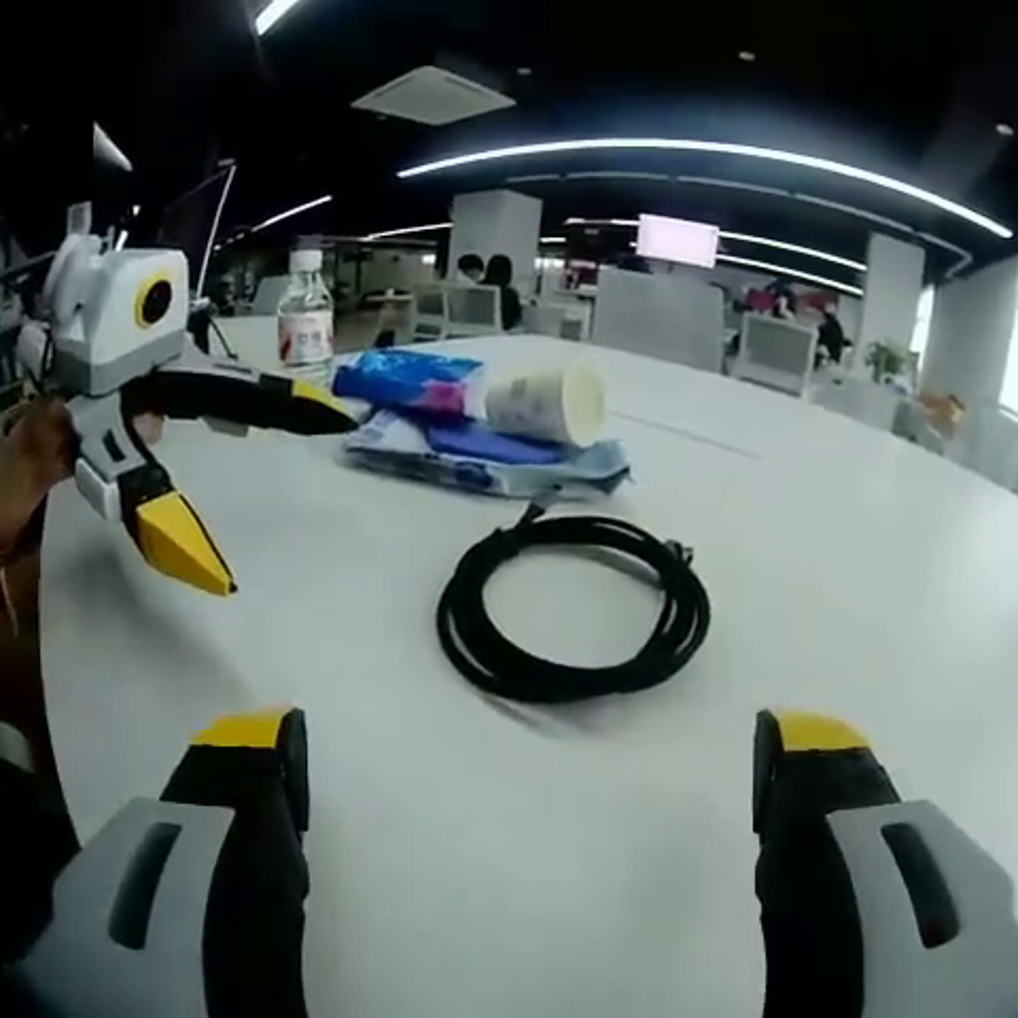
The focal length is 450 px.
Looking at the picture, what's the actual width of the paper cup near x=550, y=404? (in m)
Looks like 0.054 m.
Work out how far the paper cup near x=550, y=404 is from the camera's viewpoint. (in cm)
Depth: 33.6 cm.
